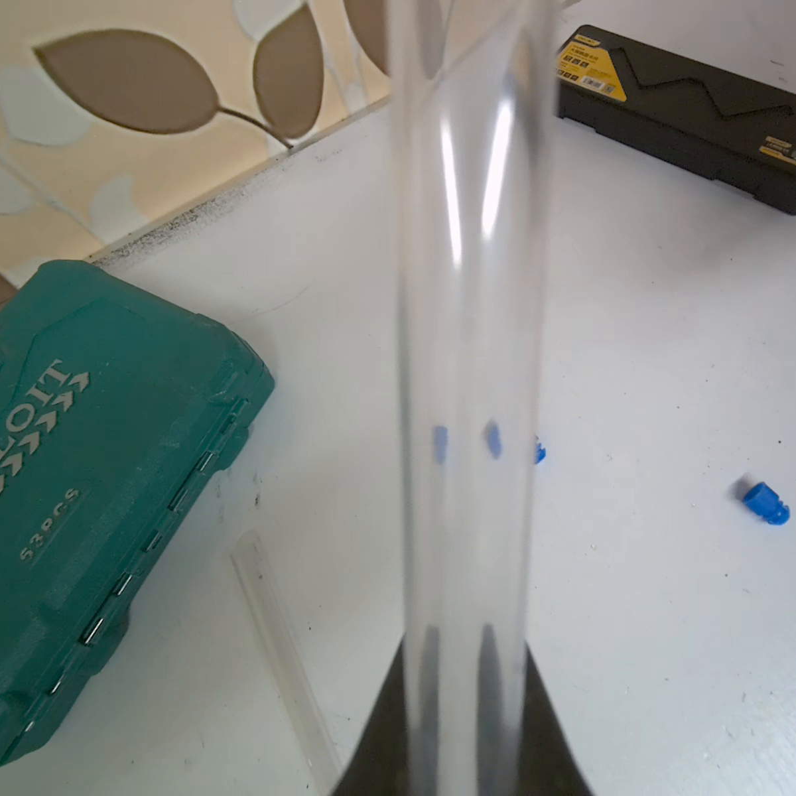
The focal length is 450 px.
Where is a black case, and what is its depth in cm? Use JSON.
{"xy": [746, 134], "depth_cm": 34.2}
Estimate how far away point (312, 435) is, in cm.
30.2
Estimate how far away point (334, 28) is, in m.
0.398
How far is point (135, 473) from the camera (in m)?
0.245
